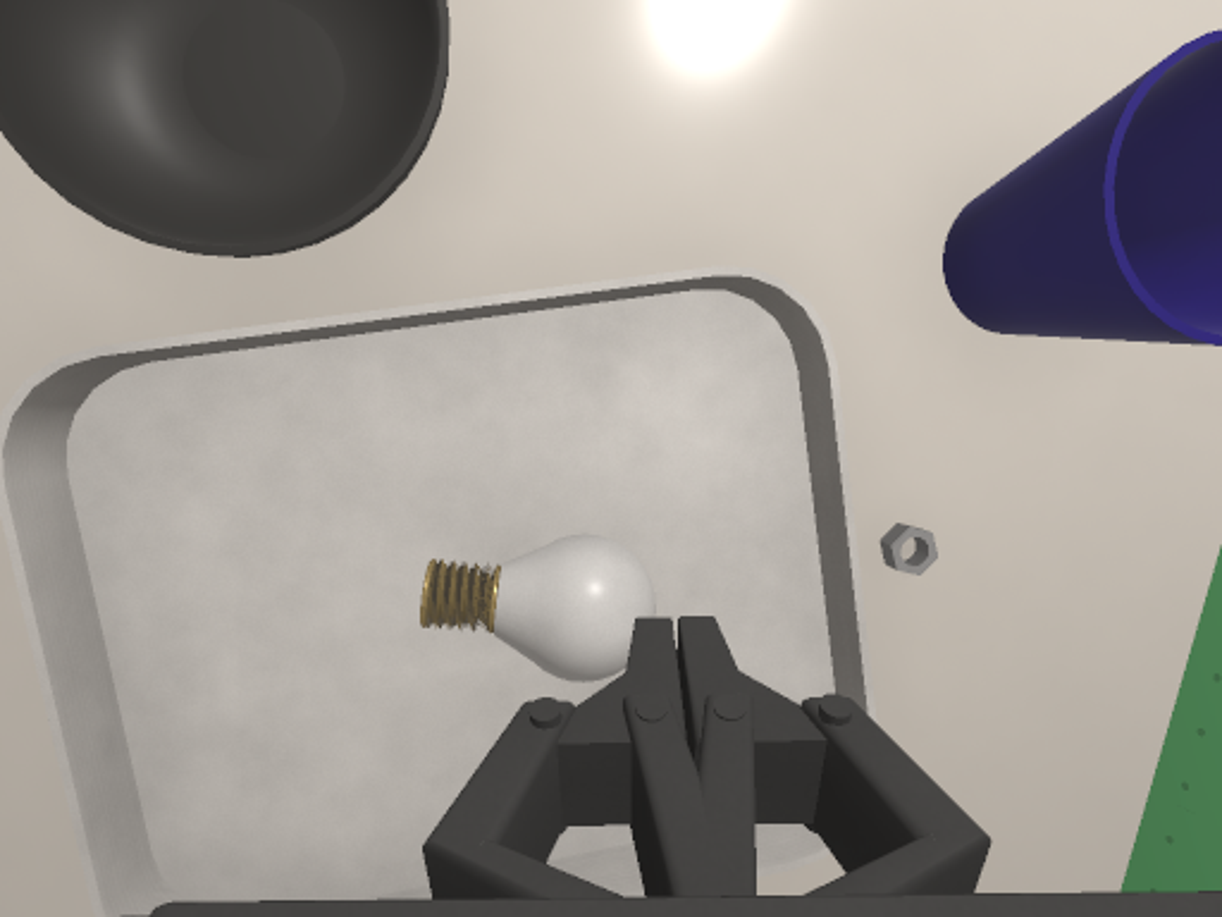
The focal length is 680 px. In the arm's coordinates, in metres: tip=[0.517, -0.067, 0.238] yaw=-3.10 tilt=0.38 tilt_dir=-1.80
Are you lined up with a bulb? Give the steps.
Bulb: at (550, 605)
Where the gripper would land: (598, 513)
Error right in the picture ~ -0.022 m
Error up in the picture ~ -0.023 m
Picture right, in the arm's axes = (cos(yaw), sin(yaw)) = (cos(-3.10), sin(-3.10)) = (-0.999, -0.042)
Picture up, in the arm's axes = (-sin(yaw), cos(yaw)) = (0.042, -0.999)
Move = error right * picture right + error up * picture up = -0.022 * (-0.999, -0.042) + (-0.023) * (0.042, -0.999) = (0.021, 0.024) m
Goal = tip + move = (0.517, -0.067) + (0.021, 0.024) = (0.538, -0.043) m
Distance to move = sqrt(0.021**2 + 0.024**2) = 0.032 m
Lined up (within 0.02 m)? 0.032 >= 0.02, so no
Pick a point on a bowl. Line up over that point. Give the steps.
Bowl: at (223, 113)
Where the gripper would land: (598, 513)
Error right in the picture ~ -0.139 m
Error up in the picture ~ 0.155 m
Picture right, in the arm's axes = (cos(yaw), sin(yaw)) = (cos(-3.10), sin(-3.10)) = (-0.999, -0.042)
Picture up, in the arm's axes = (-sin(yaw), cos(yaw)) = (0.042, -0.999)
Move = error right * picture right + error up * picture up = -0.139 * (-0.999, -0.042) + 0.155 * (0.042, -0.999) = (0.145, -0.149) m
Goal = tip + move = (0.517, -0.067) + (0.145, -0.149) = (0.662, -0.216) m
Distance to move = sqrt(0.145**2 + (-0.149)**2) = 0.208 m
Lined up to begin with (within 0.02 m)? 0.208 >= 0.02, so no
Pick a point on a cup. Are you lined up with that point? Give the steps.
Cup: at (1065, 223)
Where the gripper would land: (598, 513)
Error right in the picture ~ 0.138 m
Error up in the picture ~ 0.098 m
Picture right, in the arm's axes = (cos(yaw), sin(yaw)) = (cos(-3.10), sin(-3.10)) = (-0.999, -0.042)
Picture up, in the arm's axes = (-sin(yaw), cos(yaw)) = (0.042, -0.999)
Move = error right * picture right + error up * picture up = 0.138 * (-0.999, -0.042) + 0.098 * (0.042, -0.999) = (-0.134, -0.104) m
Goal = tip + move = (0.517, -0.067) + (-0.134, -0.104) = (0.383, -0.171) m
Distance to move = sqrt((-0.134)**2 + (-0.104)**2) = 0.170 m
Lined up (within 0.02 m)? 0.170 >= 0.02, so no
